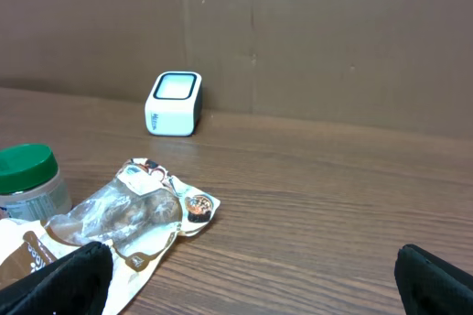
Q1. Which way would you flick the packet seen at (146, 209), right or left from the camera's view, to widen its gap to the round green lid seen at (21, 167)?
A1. Right.

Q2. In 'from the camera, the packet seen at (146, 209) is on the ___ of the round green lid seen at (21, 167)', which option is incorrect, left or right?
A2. Left.

